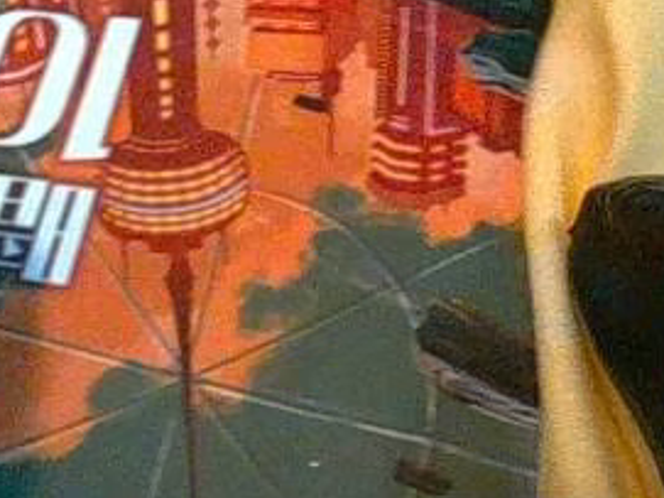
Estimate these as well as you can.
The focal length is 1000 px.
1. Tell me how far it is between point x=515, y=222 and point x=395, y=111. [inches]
0.8 inches
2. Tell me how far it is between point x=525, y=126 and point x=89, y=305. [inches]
2.2 inches
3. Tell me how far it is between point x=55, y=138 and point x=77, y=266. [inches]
0.7 inches
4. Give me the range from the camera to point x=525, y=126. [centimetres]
12.3 centimetres
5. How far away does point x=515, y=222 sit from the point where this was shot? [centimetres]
11.7 centimetres
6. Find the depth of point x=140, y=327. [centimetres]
11.1 centimetres
